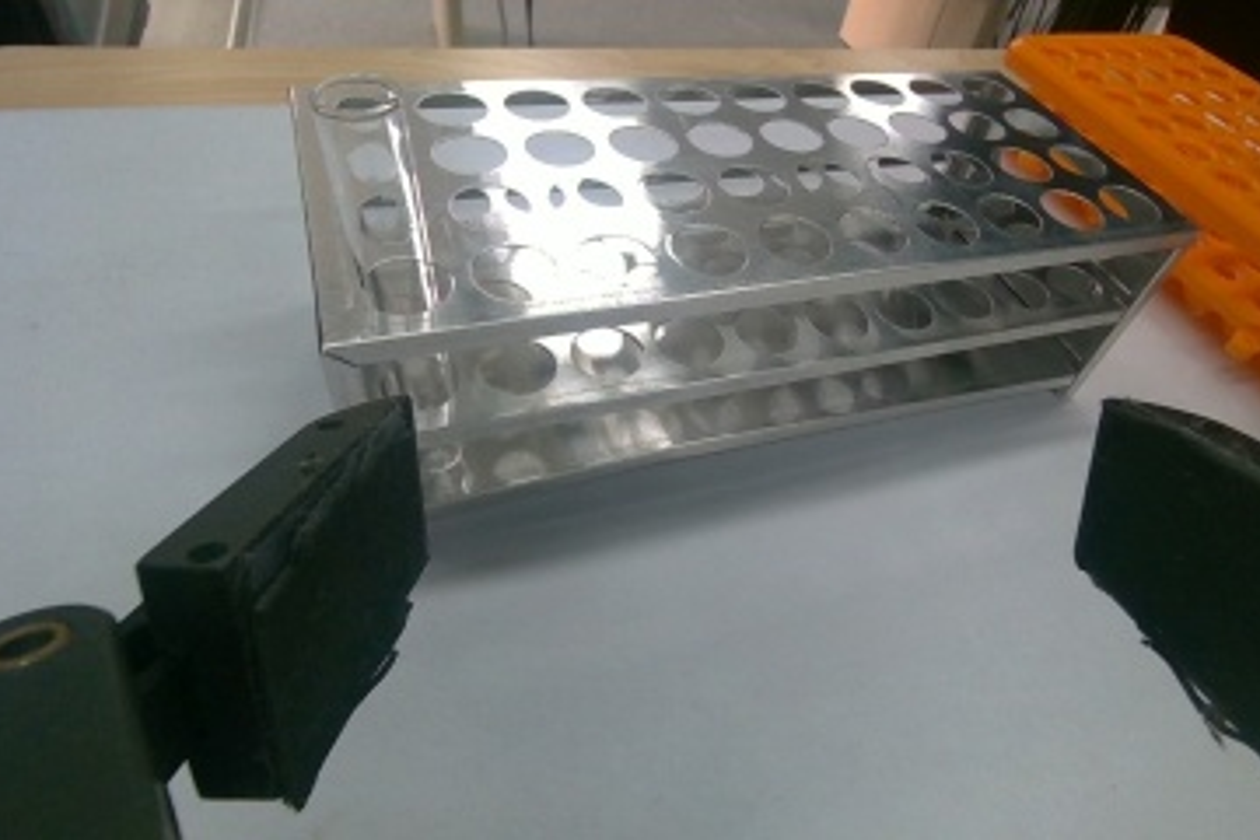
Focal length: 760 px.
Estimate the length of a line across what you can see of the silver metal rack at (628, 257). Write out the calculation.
Real size ≈ 11.3 cm
Opposite edges: (743, 83), (745, 440)
Size in the image = √((745 − 743)² + (440 − 83)²) = 357 px
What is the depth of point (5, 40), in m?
1.049
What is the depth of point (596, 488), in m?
0.223
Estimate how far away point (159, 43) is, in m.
1.632
